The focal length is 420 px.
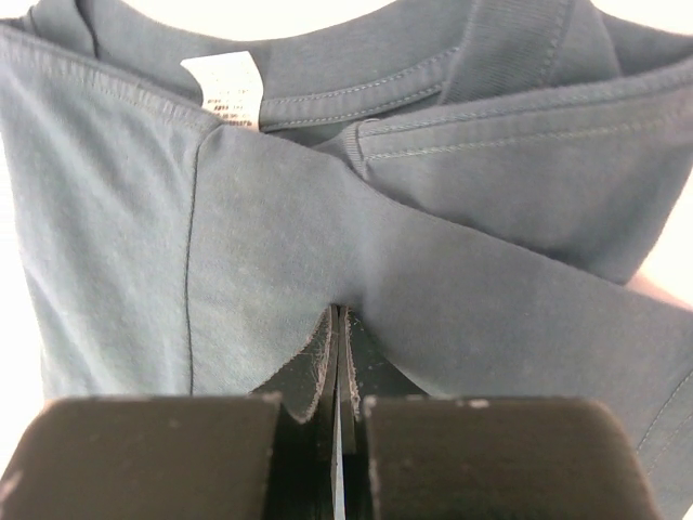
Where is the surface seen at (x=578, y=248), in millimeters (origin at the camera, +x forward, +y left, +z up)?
(119, -66, 4)

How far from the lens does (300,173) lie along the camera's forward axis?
0.459 feet

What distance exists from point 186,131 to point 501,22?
10.8 centimetres

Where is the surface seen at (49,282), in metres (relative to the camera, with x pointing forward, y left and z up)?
(0.188, 0.132, -0.009)

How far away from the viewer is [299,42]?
140 mm

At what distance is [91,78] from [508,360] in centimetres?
18.3

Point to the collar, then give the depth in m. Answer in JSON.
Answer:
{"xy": [325, 103], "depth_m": 0.138}

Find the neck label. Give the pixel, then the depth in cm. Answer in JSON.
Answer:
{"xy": [222, 81], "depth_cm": 15.0}

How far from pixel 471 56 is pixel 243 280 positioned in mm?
102

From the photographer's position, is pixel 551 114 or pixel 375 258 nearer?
pixel 551 114

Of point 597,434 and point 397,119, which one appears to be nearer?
point 597,434

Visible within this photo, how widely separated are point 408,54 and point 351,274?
7.0 centimetres

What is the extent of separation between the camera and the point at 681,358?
114 millimetres

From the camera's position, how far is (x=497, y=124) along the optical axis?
116 millimetres

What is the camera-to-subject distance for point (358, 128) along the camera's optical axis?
0.428 ft

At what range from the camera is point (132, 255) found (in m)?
0.172

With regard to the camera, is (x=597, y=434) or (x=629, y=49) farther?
(x=629, y=49)

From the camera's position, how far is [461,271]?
12.6 centimetres

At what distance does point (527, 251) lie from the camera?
4.75 inches
